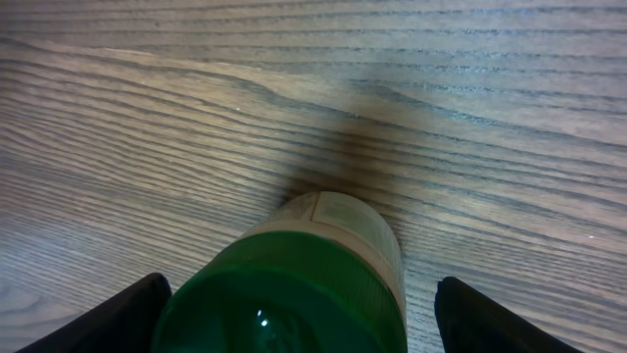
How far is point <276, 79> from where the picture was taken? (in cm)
The depth is 15.1 cm.
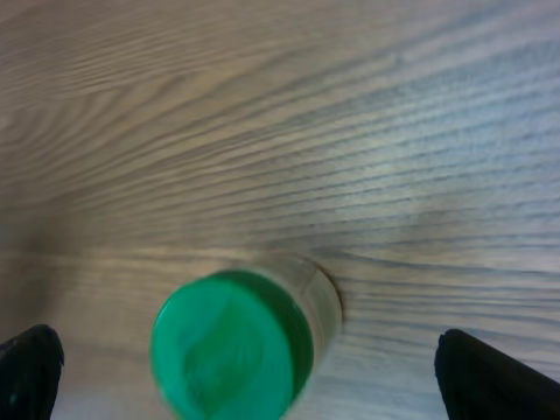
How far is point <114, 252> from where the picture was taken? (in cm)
The depth is 27.6 cm.
